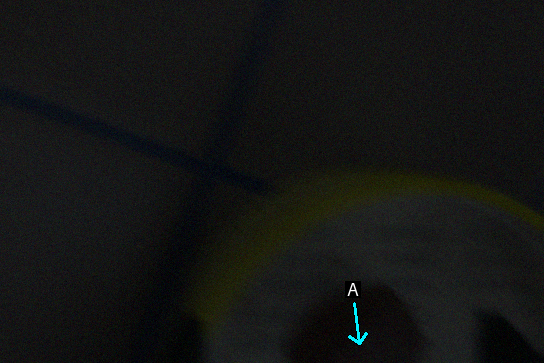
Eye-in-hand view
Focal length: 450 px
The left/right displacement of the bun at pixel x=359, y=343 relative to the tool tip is 1.2 centimeters to the right.
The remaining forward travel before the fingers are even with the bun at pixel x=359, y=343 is 3.4 centimeters.
